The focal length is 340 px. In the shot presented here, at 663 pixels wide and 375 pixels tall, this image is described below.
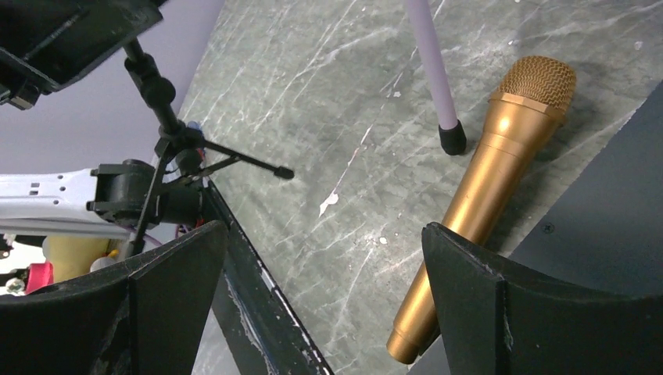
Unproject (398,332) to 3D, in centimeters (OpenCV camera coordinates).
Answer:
(4.6, 11.1, 25.5)

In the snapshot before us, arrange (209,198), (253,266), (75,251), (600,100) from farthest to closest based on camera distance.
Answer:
(75,251) > (209,198) > (253,266) > (600,100)

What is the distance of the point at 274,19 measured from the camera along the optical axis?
51.9 cm

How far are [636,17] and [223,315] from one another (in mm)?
514

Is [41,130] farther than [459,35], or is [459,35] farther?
[41,130]

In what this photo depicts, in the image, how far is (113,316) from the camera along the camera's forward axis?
0.074 metres

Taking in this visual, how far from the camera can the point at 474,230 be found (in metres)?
0.230

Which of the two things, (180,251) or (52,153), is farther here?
(52,153)

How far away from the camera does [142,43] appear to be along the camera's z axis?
0.641 metres

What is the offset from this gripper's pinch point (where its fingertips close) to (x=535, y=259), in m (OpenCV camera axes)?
(0.117, 0.023, 0.041)

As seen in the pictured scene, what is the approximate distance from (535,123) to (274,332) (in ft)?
1.118

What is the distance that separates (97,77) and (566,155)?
0.756m

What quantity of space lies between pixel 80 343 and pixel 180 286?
4.1 centimetres

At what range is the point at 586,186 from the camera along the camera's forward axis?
179mm

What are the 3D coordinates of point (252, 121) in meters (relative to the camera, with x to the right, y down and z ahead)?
(-0.127, -0.097, 0.509)

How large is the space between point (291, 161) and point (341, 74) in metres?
0.122

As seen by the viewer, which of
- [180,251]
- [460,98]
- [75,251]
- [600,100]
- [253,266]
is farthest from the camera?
[75,251]

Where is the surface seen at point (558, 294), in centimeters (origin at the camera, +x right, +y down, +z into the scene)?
(4.5, 2.2, 6.8)

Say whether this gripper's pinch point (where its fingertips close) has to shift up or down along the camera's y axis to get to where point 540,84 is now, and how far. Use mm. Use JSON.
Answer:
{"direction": "up", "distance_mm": 80}

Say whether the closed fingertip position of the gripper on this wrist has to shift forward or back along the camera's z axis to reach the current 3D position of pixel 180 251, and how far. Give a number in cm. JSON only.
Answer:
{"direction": "back", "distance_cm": 4.2}

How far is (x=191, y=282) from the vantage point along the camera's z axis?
0.371ft

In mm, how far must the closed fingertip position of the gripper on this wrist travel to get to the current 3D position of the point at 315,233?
231

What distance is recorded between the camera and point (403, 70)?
13.15 inches

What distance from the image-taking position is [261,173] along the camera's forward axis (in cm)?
46.9

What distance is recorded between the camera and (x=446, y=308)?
11.8cm

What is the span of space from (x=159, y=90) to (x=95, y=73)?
52.9 cm

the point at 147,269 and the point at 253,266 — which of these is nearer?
the point at 147,269
